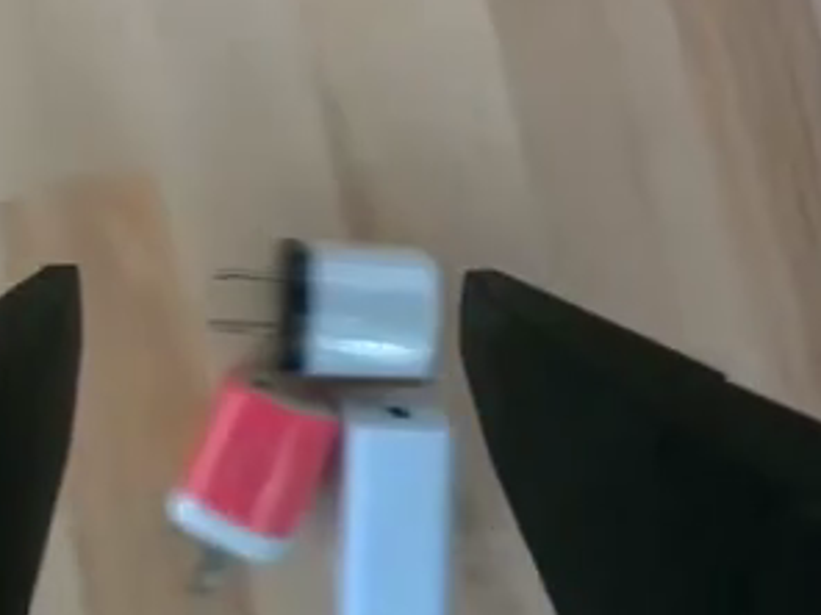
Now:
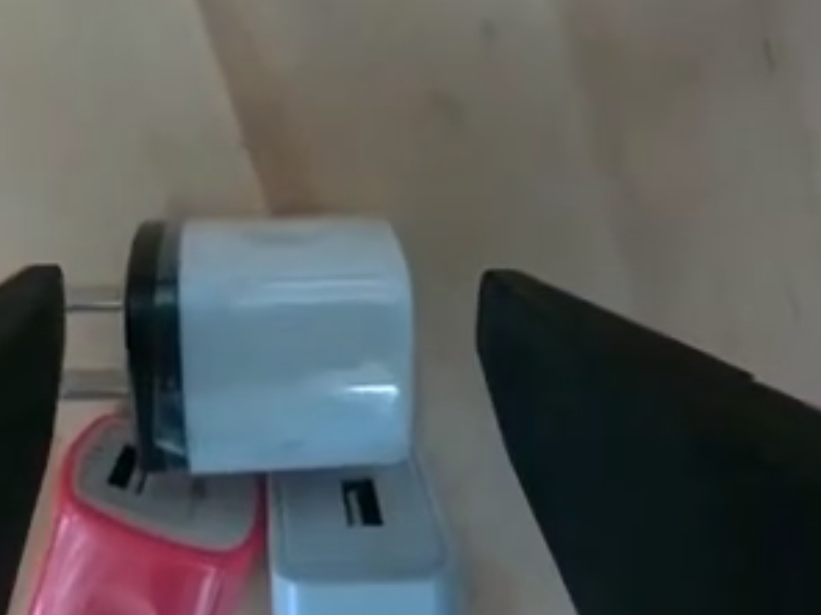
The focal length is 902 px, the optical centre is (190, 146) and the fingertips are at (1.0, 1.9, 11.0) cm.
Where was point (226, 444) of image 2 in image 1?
[332, 360]
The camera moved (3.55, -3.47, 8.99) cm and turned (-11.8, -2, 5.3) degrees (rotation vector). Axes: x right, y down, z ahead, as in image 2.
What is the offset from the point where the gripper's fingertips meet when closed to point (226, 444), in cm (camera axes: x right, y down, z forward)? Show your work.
Same point in image 1: (332, 360)
Lens distortion: small
Corrected for the turn = (332, 360) rotated by (11.8, 2, -5.3) degrees = (371, 156)
Disparity in y = 156 − 444 = -288 px
Pixels from centre = 156 − 146 = 10 px
Depth = (focal length × move down − pixels from centre × move ahead) / disparity = (902 × (-3.47) − 10 × 8.99) / (-288) = (-3129.94 − 89.9) / (-288) = -3219.84 / (-288) = 11.2 cm
Right of the camera = (x − centre x) × depth / focal length = (226 − 190) × 11.2 / 902 = 0.4 cm
Down from the camera = (y − centre y) × depth / focal length = (444 − 146) × 11.2 / 902 = 3.7 cm
From the fingertips = (right, down, depth) − fingertips = (0.4, 3.7, 11.2) − (1.0, 1.9, 11.0) = (-0.6, 1.8, 0.2) cm
Between the fingers? maybe
